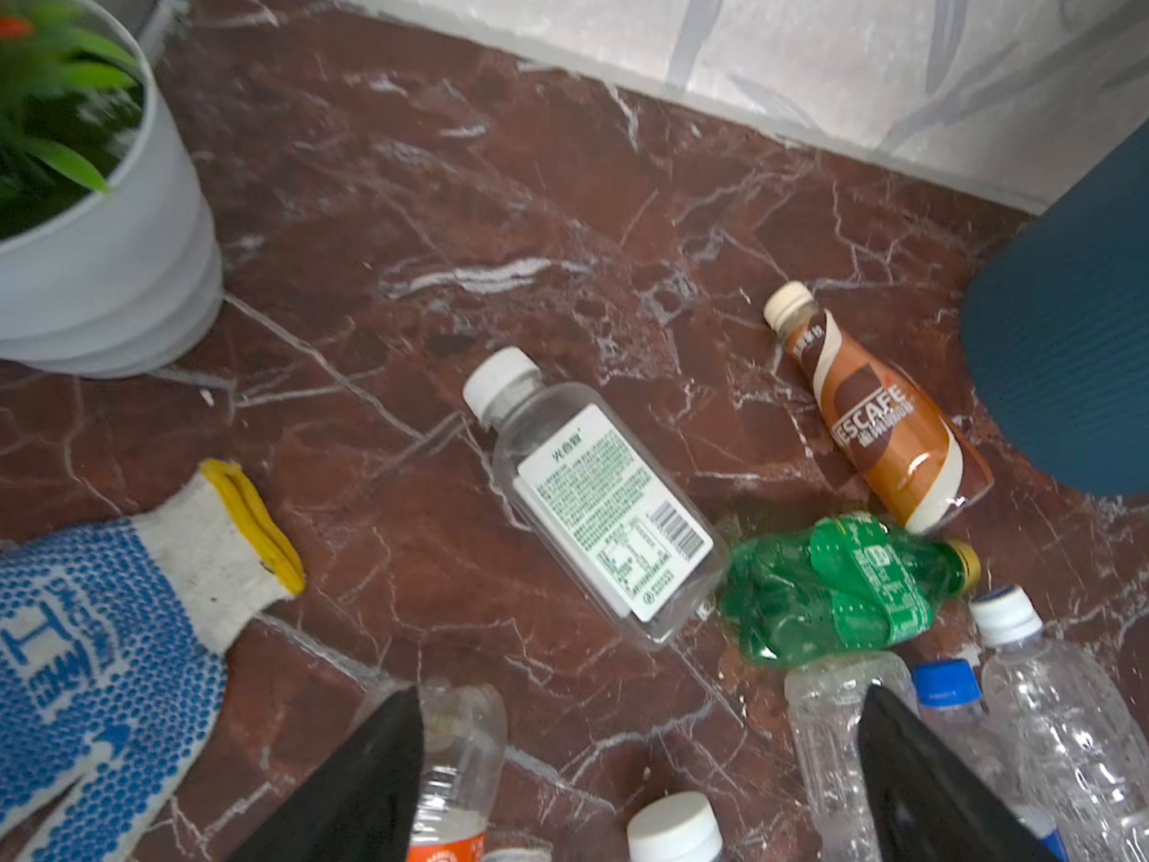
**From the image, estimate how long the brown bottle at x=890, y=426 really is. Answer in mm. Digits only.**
164

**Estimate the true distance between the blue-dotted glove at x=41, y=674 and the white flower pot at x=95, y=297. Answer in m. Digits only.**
0.147

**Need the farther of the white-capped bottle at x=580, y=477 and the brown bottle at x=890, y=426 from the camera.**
brown bottle

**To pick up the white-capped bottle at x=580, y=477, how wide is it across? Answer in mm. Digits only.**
66

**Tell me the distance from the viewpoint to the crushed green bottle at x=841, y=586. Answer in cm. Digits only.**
29.6

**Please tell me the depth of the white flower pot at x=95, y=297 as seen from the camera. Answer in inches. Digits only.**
8.3

